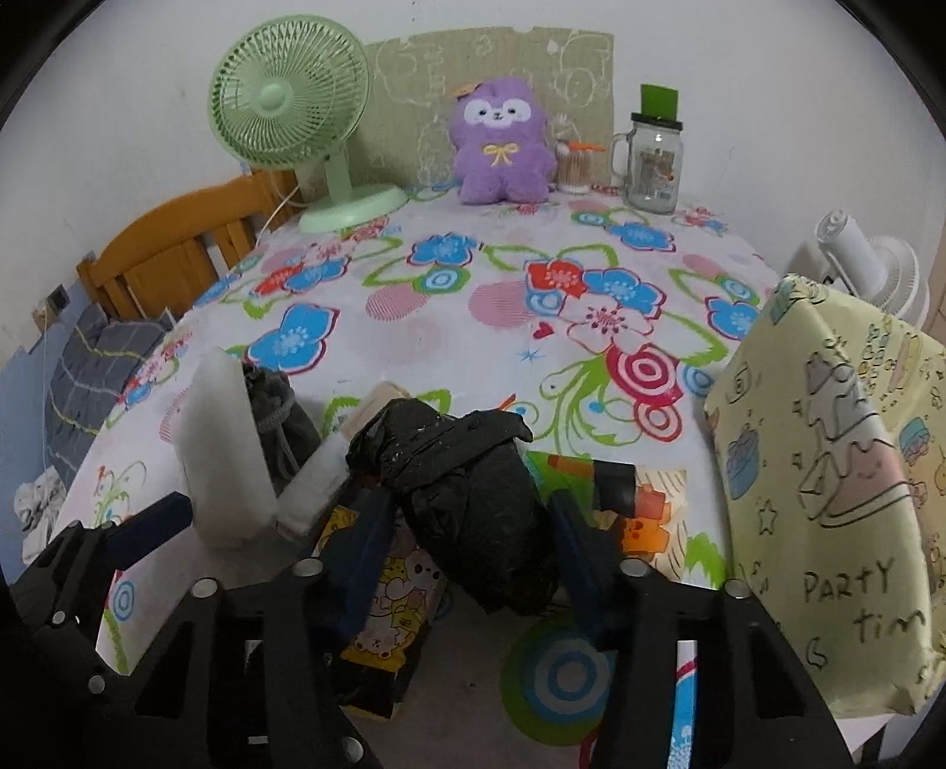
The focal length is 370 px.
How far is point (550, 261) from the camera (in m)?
0.306
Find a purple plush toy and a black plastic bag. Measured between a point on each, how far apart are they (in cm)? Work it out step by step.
Purple plush toy: pixel (504, 158), depth: about 38.7 cm
Black plastic bag: pixel (461, 484), depth: about 11.2 cm
Offset in the image plane: about 34.2 cm
Depth offset = 38.7 - 11.2 = 27.5 cm
Total distance = sqrt(offset in the image plane^2 + depth offset^2) = sqrt(34.2^2 + 27.5^2) = 43.9 cm
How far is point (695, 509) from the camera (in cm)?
14.4
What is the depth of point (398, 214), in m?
0.440
